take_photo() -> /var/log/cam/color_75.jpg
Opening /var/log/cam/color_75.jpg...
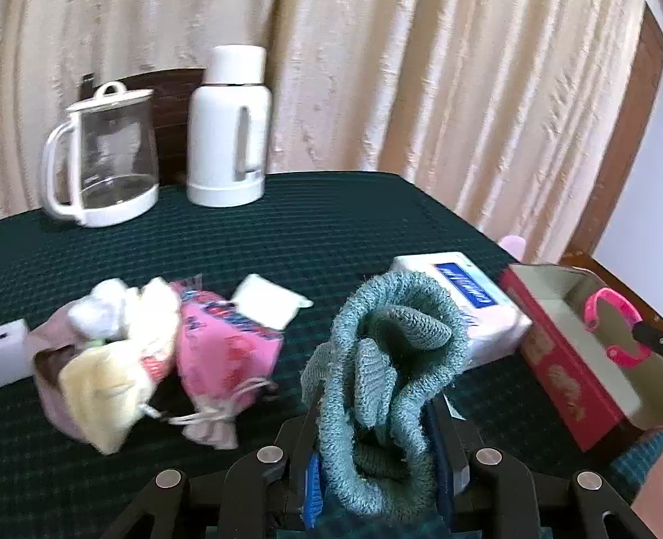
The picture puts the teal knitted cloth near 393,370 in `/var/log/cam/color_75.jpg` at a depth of 94 millimeters.
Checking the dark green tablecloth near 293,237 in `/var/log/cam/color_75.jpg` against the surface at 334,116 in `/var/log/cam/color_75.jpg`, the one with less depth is the dark green tablecloth near 293,237 in `/var/log/cam/color_75.jpg`.
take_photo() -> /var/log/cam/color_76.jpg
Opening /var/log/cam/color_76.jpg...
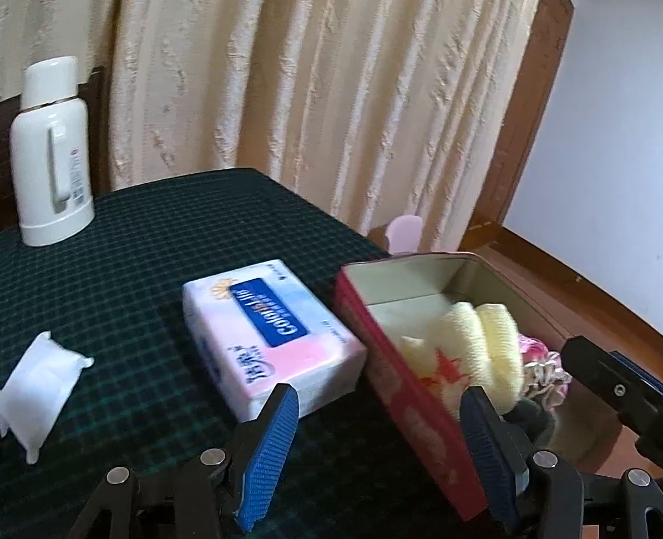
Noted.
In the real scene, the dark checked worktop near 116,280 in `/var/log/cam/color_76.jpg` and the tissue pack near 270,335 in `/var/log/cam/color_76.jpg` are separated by 218 millimeters, point to point.
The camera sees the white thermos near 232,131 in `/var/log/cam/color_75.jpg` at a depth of 443 millimeters.
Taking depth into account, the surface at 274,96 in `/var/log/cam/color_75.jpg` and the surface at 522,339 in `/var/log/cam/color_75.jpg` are 610 millimeters apart.
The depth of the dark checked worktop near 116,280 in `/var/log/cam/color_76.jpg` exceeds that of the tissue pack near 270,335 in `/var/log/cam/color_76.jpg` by 98 millimeters.
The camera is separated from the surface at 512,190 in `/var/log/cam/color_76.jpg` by 2198 millimeters.
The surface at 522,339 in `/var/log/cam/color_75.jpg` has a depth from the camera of 300 millimeters.
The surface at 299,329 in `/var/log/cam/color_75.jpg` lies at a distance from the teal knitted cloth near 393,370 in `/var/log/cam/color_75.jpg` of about 220 millimeters.
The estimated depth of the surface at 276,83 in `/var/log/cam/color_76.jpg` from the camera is 677 millimeters.
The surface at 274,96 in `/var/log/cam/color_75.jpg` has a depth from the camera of 621 millimeters.
